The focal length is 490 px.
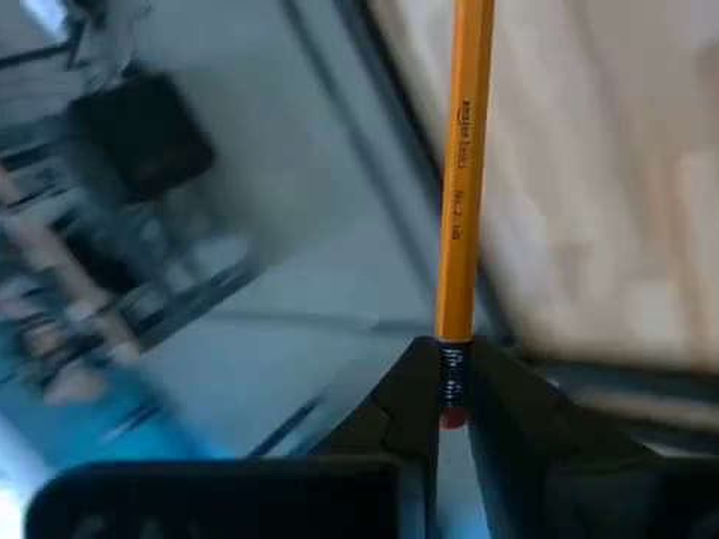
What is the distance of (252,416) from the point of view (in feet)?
12.525

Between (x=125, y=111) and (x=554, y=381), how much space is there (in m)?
2.391

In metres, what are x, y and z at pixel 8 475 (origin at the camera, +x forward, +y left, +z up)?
(3.210, 2.172, -1.284)

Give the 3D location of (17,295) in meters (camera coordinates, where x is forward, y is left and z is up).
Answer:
(2.925, 1.926, -0.150)

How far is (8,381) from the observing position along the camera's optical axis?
314.1 centimetres

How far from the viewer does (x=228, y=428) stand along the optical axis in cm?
406.9

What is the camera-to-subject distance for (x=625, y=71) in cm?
25.0

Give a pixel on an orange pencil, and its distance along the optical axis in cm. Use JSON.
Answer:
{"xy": [462, 165], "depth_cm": 8.8}

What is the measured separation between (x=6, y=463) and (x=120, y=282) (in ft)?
5.094

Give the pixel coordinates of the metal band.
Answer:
(450, 367)

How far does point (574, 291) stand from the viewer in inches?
13.86

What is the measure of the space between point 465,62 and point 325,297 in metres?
2.426

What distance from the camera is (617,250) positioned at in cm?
30.8

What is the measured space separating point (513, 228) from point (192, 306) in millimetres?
2758

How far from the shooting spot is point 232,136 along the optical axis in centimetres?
233.1

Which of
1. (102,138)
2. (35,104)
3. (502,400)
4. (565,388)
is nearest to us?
(502,400)

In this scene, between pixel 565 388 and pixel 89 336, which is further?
pixel 89 336

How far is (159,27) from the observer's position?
2.269 meters
